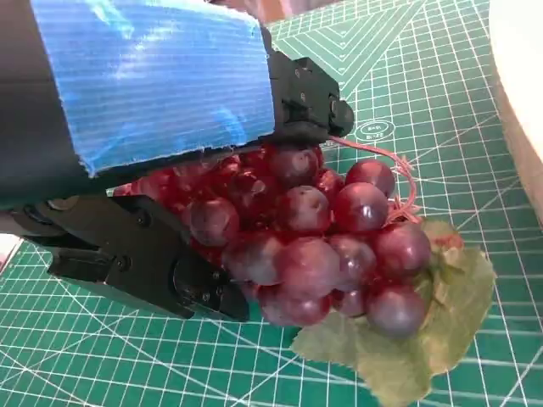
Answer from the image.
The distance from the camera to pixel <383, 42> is 9.5 inches.
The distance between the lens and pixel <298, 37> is 11.5 inches.
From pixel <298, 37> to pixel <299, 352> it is 10.5 inches.
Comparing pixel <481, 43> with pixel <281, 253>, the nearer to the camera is pixel <281, 253>.
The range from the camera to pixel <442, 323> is 4.0 inches.
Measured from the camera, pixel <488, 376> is 3.9 inches away.
